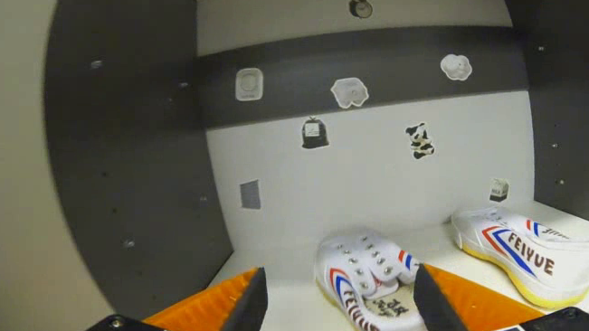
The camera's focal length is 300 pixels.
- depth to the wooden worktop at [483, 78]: wooden worktop not visible
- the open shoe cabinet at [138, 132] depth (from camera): 238mm
